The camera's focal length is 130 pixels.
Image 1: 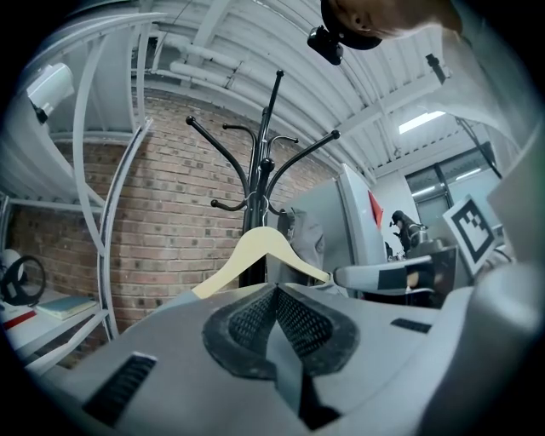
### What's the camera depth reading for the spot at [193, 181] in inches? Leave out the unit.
26.7

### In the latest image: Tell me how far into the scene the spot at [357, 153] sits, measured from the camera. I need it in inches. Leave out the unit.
85.6

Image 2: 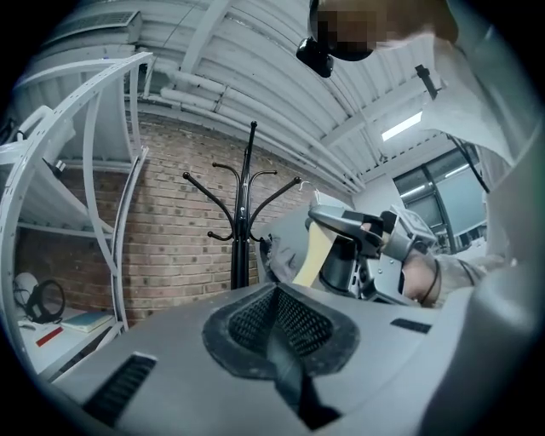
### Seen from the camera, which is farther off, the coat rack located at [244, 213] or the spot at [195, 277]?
spot at [195, 277]

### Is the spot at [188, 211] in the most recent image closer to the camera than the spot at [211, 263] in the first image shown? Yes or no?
no

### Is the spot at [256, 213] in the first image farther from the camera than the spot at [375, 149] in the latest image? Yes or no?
no

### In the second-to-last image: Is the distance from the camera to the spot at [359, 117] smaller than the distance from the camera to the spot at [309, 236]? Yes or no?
no

